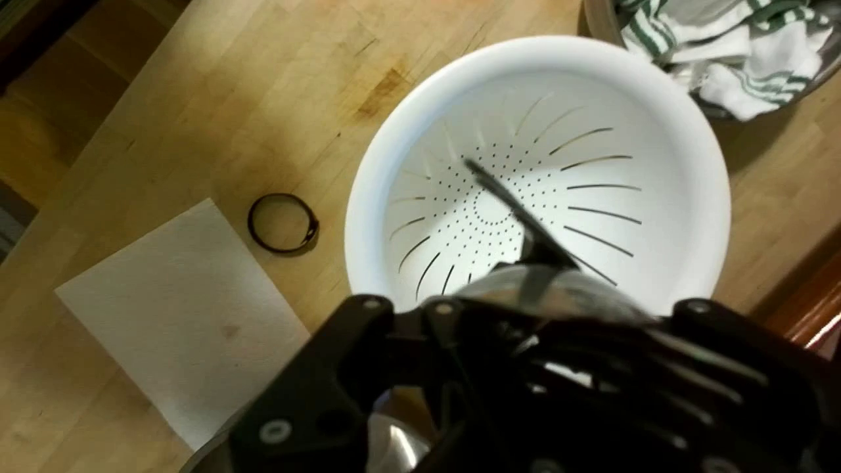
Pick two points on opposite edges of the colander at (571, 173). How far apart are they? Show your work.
Physical span ≈ 25.1 cm
Endpoints: (357, 171), (727, 176)
Apparent span = √((727 - 357)² + (176 - 171)²) = 370 px
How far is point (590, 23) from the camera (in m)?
0.368
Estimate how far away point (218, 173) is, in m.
0.445
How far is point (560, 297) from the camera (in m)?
0.135
